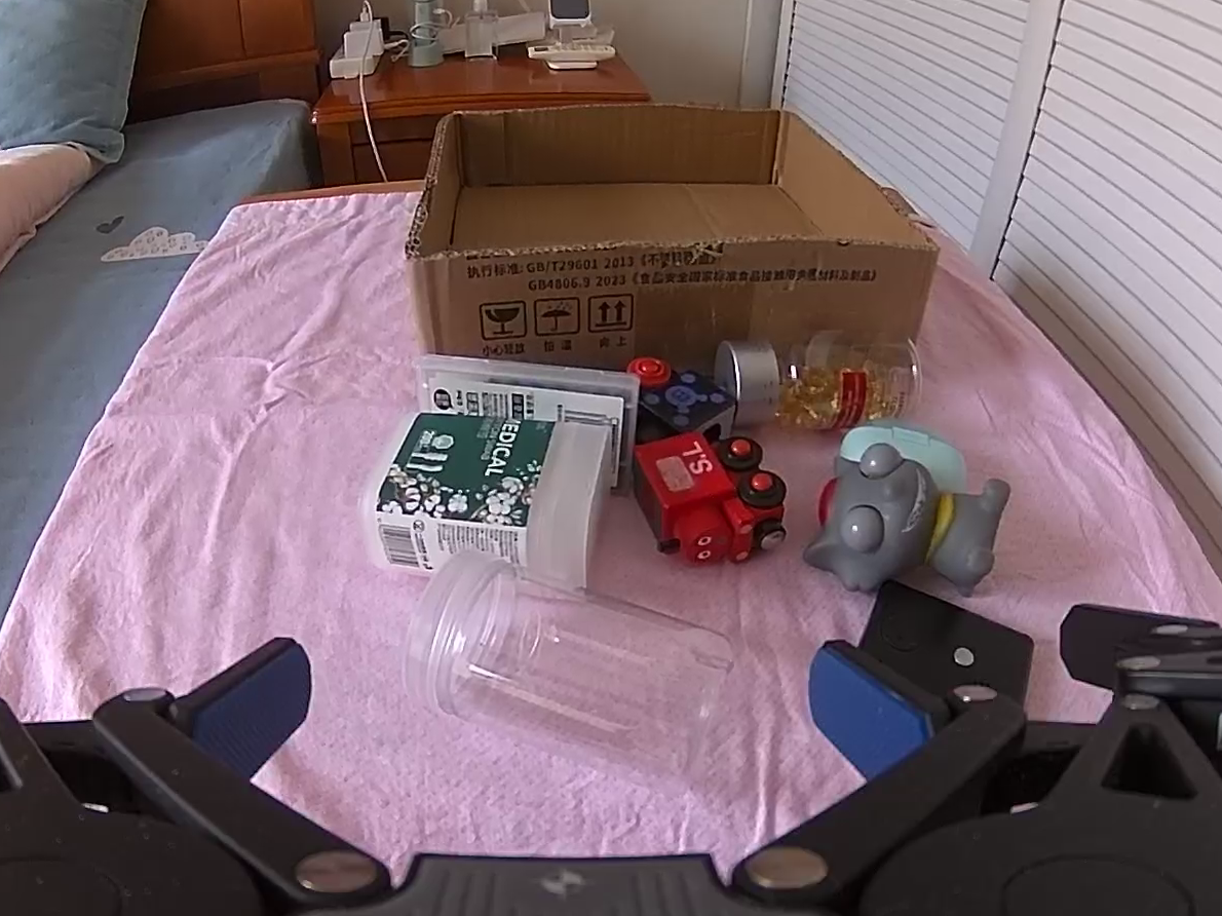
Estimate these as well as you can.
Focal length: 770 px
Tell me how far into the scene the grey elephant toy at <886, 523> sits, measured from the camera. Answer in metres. 0.260
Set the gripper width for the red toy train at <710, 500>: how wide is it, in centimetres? 5.6
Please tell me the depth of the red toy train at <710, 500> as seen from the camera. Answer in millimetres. 281
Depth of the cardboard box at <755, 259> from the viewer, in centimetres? 32.4
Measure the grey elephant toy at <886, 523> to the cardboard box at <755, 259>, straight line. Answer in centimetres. 13.3
